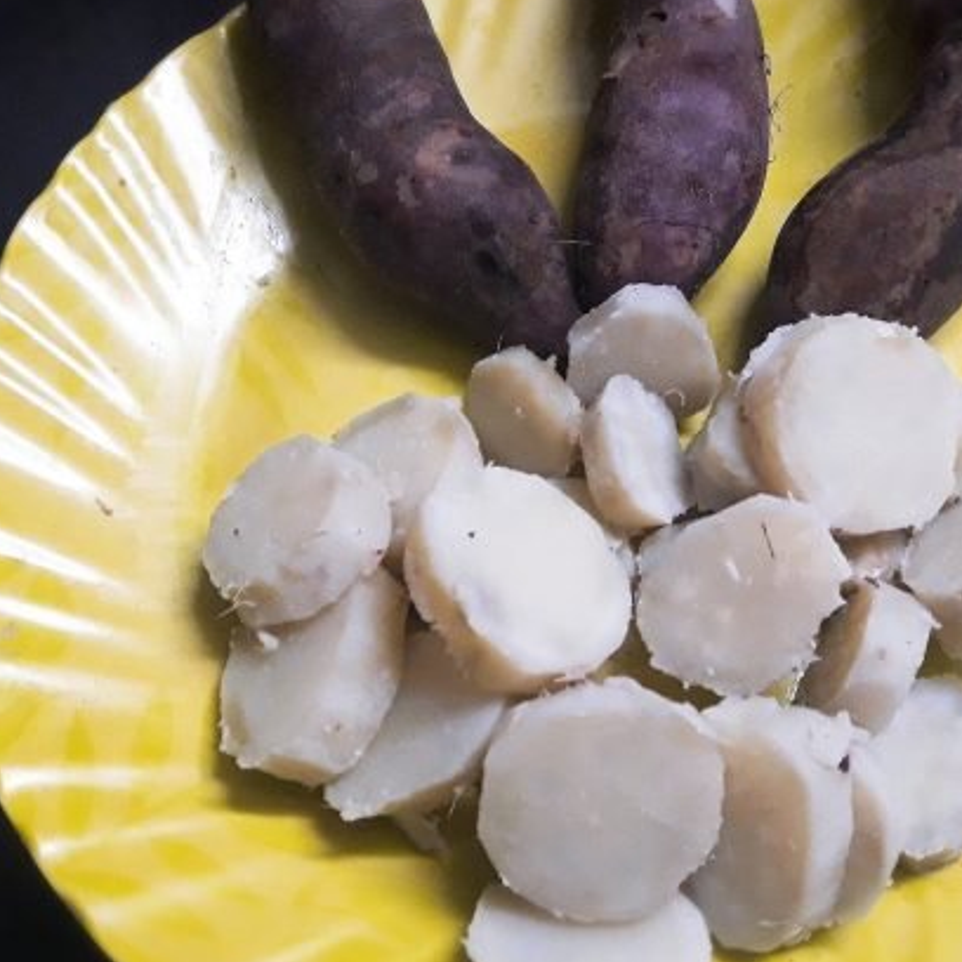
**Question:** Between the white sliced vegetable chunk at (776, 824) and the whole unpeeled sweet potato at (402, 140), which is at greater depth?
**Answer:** The whole unpeeled sweet potato

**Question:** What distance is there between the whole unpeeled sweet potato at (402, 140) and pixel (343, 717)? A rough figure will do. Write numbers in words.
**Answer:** Fourteen centimetres

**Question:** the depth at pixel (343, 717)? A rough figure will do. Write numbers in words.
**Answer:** Forty-three centimetres

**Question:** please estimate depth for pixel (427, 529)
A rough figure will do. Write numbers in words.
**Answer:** Forty-four centimetres

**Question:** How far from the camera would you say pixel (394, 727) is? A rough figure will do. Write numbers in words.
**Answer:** Forty-four centimetres

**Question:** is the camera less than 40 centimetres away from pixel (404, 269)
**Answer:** Nope

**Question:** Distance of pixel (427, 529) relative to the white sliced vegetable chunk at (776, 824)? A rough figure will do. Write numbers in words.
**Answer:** Nine centimetres

